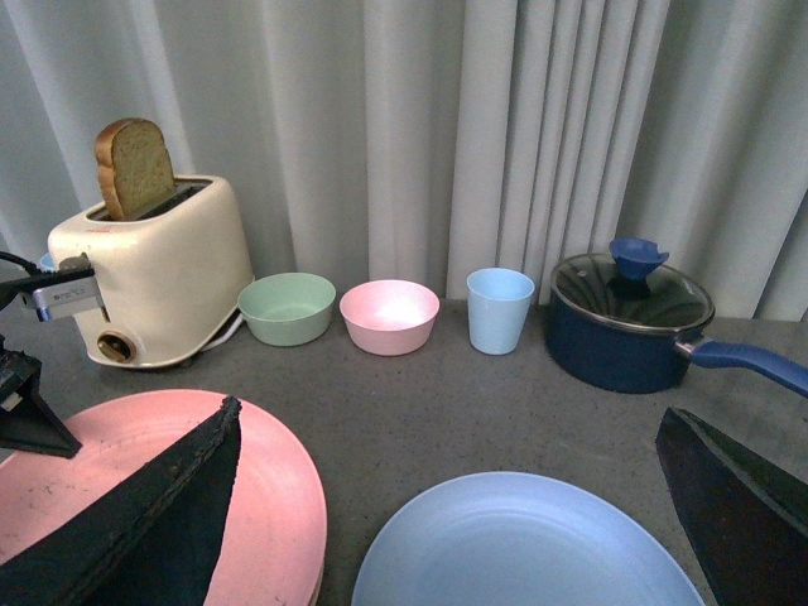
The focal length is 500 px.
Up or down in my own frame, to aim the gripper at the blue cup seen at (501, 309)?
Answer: down
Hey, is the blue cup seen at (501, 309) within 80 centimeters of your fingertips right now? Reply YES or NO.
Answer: YES
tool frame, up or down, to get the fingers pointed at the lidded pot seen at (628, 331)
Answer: down
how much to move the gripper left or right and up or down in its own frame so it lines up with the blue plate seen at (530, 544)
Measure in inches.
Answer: right 3.3 inches; down 10.4 inches
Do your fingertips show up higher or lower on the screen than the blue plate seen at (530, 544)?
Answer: higher
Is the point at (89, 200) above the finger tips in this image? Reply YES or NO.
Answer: YES
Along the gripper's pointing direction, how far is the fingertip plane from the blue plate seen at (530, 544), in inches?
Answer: 6.2 inches
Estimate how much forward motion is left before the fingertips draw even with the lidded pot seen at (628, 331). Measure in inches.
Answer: 13.0 inches
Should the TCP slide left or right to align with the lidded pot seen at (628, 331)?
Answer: right
